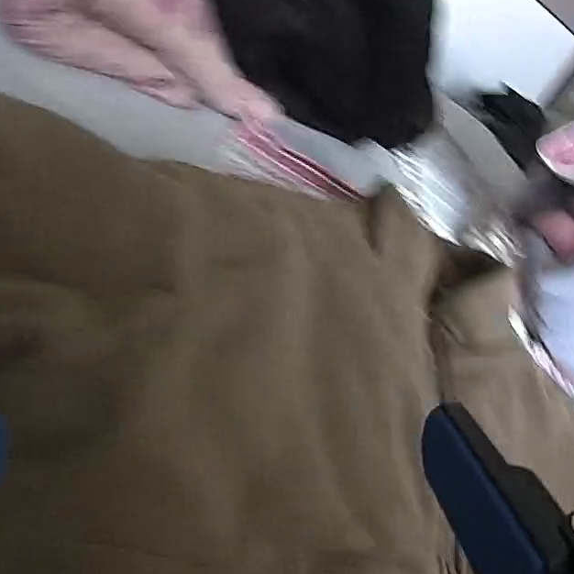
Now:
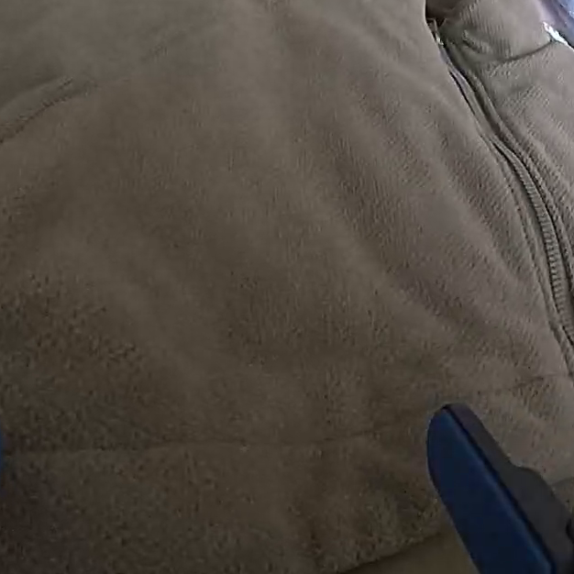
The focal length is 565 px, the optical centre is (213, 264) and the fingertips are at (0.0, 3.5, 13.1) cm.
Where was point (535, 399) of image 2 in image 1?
out of view
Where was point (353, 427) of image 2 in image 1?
out of view
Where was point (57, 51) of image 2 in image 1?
[161, 249]
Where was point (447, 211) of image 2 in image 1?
[391, 461]
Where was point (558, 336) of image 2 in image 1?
[440, 564]
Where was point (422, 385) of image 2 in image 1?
[346, 571]
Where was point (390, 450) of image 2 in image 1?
out of view
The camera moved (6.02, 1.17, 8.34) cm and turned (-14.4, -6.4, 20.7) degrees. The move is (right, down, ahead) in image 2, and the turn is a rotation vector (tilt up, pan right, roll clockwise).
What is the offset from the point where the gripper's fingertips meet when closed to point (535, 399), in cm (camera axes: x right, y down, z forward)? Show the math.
Same point in image 1: out of view, so can't triangulate
Depth ≈ 16.4 cm
Right of the camera ≈ 10.8 cm
Down from the camera ≈ 4.5 cm
From the fingertips = (right, down, depth) − fingertips = (10.8, 4.5, 16.4) − (0.0, 3.5, 13.1) = (10.8, 1.0, 3.3) cm
Would the fingertips close on that exact spot? no
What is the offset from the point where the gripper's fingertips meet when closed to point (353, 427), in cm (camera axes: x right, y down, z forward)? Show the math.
Same point in image 1: out of view, so can't triangulate
Depth ≈ 14.1 cm
Right of the camera ≈ 3.7 cm
Down from the camera ≈ 4.3 cm
From the fingertips = (right, down, depth) − fingertips = (3.7, 4.3, 14.1) − (0.0, 3.5, 13.1) = (3.7, 0.8, 1.0) cm
Would the fingertips close on that exact spot? maybe
